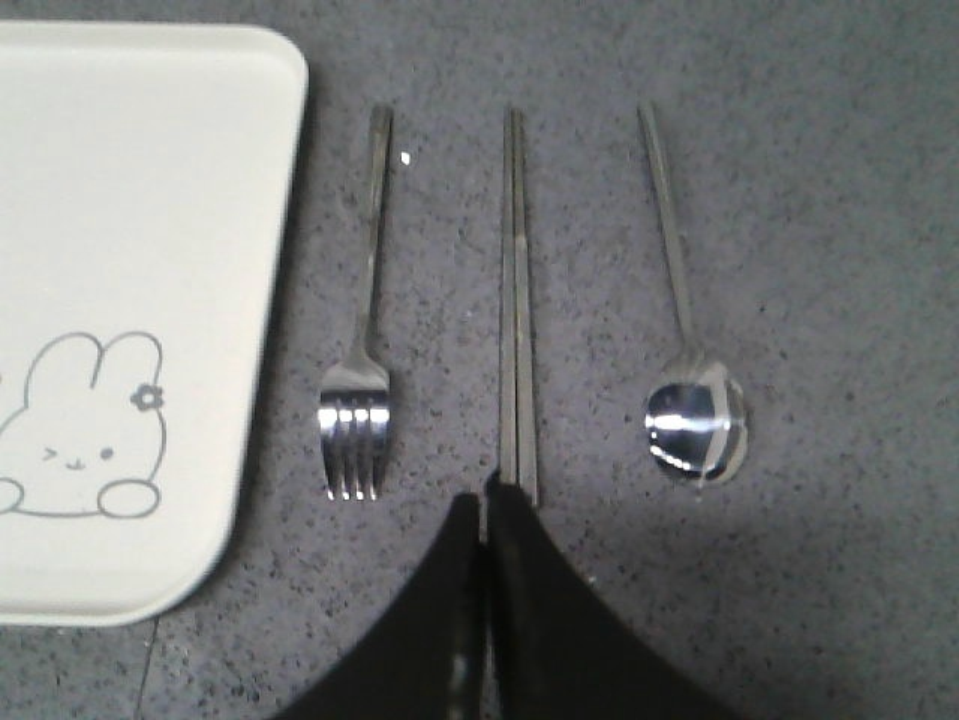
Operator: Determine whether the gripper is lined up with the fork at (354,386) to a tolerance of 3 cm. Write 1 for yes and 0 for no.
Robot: 0
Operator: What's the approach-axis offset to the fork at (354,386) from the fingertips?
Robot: 14 cm.
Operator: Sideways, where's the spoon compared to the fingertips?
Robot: 8 cm right.
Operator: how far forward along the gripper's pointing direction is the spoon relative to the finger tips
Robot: 14 cm.
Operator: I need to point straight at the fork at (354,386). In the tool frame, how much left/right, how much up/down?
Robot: 5 cm left / 4 cm down.
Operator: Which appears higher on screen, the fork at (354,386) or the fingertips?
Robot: The fork at (354,386).
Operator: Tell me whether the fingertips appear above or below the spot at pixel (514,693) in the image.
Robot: Above.
